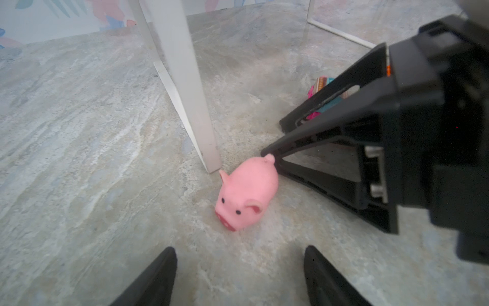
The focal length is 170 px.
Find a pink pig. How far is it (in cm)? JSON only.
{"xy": [246, 193], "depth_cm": 10.0}
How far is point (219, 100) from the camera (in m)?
0.19
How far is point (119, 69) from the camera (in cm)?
24.6
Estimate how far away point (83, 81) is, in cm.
23.1
